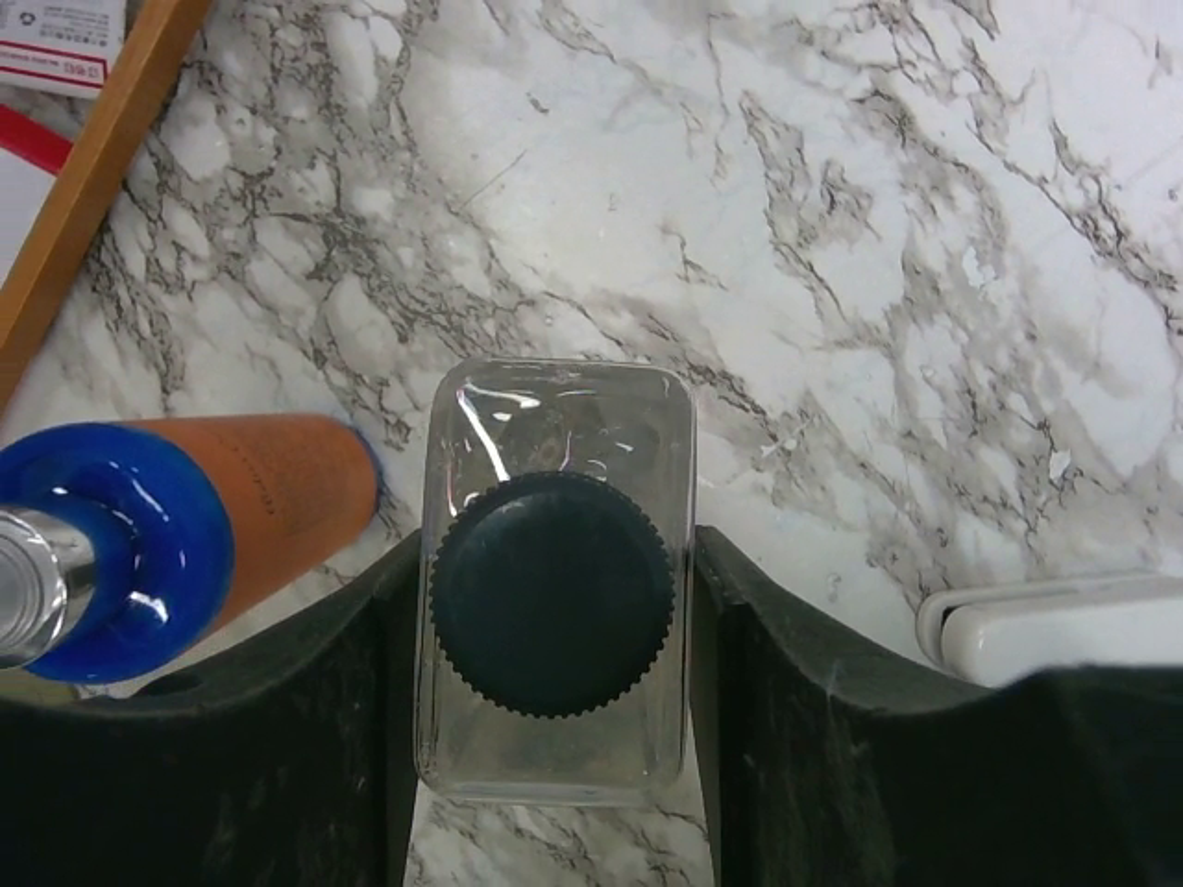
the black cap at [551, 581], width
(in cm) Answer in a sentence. The black cap at [551, 581] is approximately 3.5 cm in width.
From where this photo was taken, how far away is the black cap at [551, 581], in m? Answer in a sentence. The estimated depth of the black cap at [551, 581] from the camera is 0.103 m.
